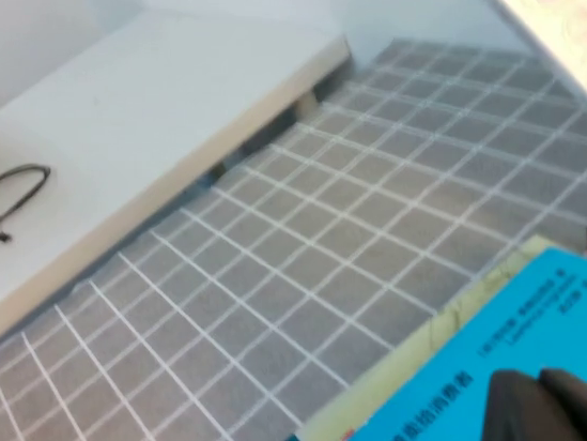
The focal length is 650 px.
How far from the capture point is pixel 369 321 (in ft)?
1.472

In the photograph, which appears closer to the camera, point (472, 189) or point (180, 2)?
point (472, 189)

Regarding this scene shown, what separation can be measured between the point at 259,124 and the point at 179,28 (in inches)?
14.46

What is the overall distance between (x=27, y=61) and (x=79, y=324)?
796mm

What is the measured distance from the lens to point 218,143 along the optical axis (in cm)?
75.9

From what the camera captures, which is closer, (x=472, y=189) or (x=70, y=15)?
(x=472, y=189)

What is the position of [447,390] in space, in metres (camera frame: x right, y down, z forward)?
(0.068, 0.075, 0.288)

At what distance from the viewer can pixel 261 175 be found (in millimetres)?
636

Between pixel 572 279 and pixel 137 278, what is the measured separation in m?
0.399

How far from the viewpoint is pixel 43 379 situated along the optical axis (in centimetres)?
54.5

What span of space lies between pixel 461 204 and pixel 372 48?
0.389 m

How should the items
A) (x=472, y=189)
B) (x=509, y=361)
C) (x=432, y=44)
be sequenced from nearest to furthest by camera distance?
(x=509, y=361) < (x=472, y=189) < (x=432, y=44)

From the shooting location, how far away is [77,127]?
91.8 cm

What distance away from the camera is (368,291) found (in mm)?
470

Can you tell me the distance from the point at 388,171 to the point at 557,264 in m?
0.258

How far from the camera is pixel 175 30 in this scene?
1.057 meters

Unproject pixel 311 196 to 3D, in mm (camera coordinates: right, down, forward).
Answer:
(16, -22, 580)

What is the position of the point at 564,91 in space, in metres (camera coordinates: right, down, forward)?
(0.222, -0.105, 0.547)

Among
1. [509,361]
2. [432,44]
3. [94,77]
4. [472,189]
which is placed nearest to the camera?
[509,361]

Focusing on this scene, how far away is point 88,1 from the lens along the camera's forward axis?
4.097 ft

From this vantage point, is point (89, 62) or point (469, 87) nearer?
point (469, 87)

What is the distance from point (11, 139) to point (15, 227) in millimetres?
270

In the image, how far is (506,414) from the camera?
10.4 cm
